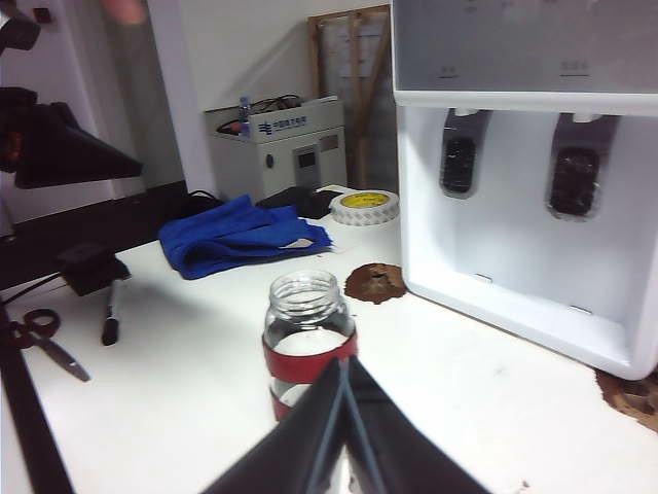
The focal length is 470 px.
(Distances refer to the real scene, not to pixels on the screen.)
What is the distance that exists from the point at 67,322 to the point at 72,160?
11.57 inches

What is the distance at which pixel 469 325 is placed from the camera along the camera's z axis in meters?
0.469

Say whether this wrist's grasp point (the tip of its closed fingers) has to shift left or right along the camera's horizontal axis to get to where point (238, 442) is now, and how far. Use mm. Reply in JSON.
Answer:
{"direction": "left", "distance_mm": 65}

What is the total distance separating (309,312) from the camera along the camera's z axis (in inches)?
11.65

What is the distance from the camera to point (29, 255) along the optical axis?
2.872 metres

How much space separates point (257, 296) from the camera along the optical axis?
0.568m

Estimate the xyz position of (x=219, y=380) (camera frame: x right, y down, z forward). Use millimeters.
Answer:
(-106, 123, 430)

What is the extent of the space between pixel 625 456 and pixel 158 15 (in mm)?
2338

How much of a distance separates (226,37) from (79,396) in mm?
1989

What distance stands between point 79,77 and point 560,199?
12.077ft

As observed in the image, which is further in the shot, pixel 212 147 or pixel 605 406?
pixel 212 147

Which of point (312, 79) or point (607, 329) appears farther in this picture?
point (312, 79)

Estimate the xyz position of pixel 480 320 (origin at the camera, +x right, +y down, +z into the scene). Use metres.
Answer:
(0.148, 0.075, 0.474)

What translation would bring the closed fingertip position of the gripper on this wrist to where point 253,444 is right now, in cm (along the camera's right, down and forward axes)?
(-5.3, 11.3, 26.0)

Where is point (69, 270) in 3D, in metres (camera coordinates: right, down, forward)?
(-0.357, 0.032, 0.631)

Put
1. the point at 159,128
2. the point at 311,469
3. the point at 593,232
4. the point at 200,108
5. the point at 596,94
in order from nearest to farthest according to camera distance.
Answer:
the point at 311,469 < the point at 596,94 < the point at 593,232 < the point at 200,108 < the point at 159,128

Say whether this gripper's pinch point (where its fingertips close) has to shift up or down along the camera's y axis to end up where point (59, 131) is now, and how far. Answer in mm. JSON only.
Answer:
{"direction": "up", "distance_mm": 119}

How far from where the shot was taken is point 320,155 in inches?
80.42

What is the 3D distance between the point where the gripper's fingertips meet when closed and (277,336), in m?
0.207

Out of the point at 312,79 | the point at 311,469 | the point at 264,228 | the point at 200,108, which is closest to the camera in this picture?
the point at 311,469

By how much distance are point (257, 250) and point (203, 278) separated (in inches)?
3.21

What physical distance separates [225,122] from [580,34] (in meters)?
1.942

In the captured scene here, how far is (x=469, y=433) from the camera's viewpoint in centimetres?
34.4

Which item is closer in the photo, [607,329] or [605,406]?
[605,406]

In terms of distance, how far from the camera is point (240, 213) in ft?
2.589

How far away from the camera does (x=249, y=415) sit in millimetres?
384

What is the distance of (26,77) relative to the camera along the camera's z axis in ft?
10.201
